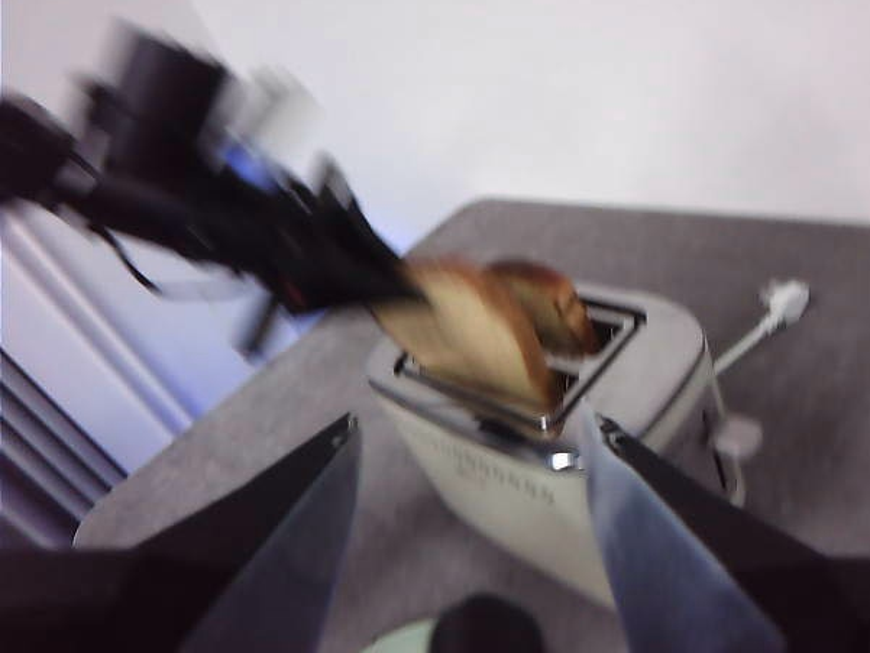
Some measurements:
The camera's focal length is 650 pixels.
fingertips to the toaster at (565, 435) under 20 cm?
no
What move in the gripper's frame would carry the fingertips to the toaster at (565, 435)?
right 5.2 cm; down 13.6 cm; forward 22.1 cm
